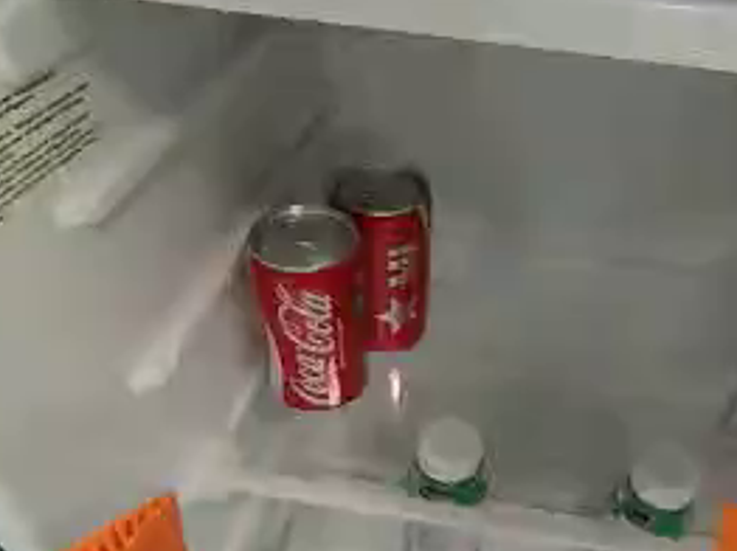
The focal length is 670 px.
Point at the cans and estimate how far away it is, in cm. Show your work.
Pixel: (310, 341)
Opposite edges: (302, 203), (311, 411)
Span in the image = sqrt((311 - 302)**2 + (411 - 203)**2) = 208 px
Real span ~ 11.3 cm
Depth = focal length * real span / span in the image = 670 * 11.3 / 208 = 36.4 cm
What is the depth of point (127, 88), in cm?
24.8
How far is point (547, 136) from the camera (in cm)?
47.7
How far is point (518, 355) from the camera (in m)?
0.610
